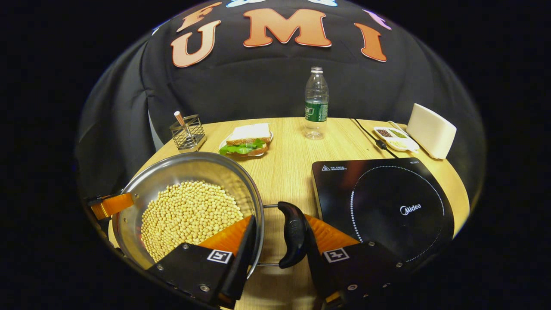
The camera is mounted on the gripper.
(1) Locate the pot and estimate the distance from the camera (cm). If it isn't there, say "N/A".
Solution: (x=189, y=172), 22 centimeters
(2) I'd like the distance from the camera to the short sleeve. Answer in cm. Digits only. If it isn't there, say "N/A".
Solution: N/A
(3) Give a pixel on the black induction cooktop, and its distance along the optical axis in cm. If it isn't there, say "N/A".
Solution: (x=383, y=206), 13 centimeters
